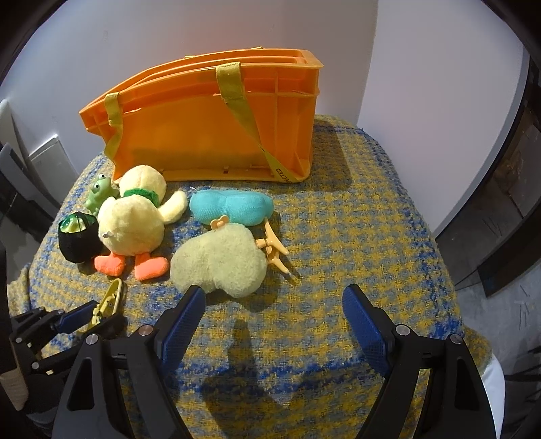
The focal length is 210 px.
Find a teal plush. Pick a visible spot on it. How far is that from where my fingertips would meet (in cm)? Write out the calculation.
Where the fingertips would meet: at (275, 282), depth ≈ 12.9 cm
Teal plush: at (247, 208), depth ≈ 16.0 cm
Forward = object depth - fingertip depth = 16.0 - 12.9 = 3.1 cm
Right of the fingertips ≈ -2.2 cm
Down from the fingertips ≈ -5.0 cm
Distance = sqrt(forward^2 + right^2 + down^2) = sqrt(3.1^2 + (-2.2)^2 + (-5.0)^2) = 6.3 cm
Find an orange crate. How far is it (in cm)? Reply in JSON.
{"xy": [177, 124], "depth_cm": 19.0}
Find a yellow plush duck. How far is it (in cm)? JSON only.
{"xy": [132, 221], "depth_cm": 15.2}
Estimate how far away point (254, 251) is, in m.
0.141
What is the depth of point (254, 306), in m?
0.156
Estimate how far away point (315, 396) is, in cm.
11.0
